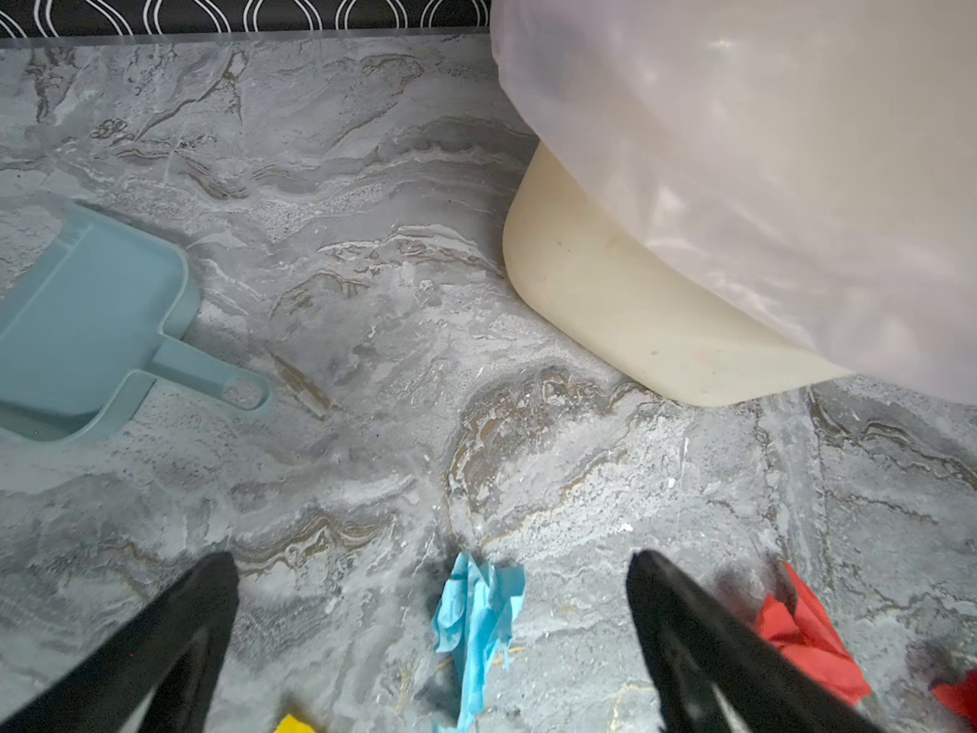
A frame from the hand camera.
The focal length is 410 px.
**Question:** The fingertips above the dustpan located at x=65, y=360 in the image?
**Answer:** No

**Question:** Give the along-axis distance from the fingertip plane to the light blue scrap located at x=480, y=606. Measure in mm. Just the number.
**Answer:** 64

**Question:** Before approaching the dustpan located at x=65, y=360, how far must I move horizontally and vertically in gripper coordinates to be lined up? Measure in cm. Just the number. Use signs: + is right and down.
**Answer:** (-21.4, 2.7)

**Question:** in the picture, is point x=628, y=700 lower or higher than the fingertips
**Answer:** Lower

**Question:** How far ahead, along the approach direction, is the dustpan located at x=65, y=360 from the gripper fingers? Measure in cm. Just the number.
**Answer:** 15.2

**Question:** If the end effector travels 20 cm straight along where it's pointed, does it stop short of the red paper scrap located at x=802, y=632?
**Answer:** No

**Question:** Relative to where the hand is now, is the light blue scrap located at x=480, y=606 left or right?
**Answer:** right

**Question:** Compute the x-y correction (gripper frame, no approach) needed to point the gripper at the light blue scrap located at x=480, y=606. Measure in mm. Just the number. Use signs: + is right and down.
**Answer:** (23, 110)

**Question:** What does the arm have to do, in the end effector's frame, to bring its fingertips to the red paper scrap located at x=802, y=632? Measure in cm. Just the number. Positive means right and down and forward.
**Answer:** (20.0, 14.2, 7.0)

